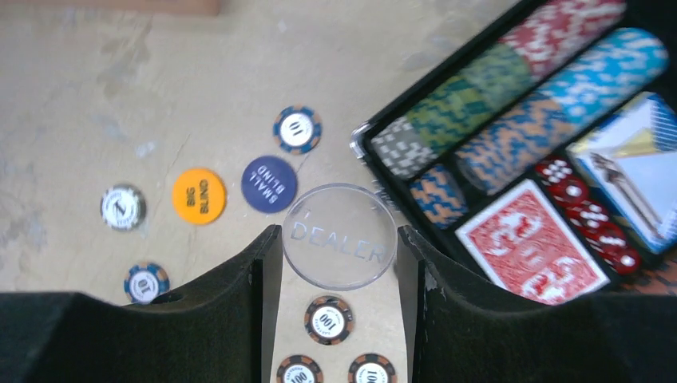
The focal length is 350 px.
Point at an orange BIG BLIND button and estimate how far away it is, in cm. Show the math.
Location: (198, 193)
Endpoints: (199, 168), (199, 224)
Apparent size = 224 - 168 = 56 px
Physical size ≈ 4.8 cm
Depth = focal length × physical size / apparent size = 350 × 4.8 / 56 = 30.0 cm
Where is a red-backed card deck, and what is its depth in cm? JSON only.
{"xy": [534, 259], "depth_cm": 24.5}
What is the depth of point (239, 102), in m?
0.294
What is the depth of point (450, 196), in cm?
23.2
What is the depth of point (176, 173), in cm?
30.2
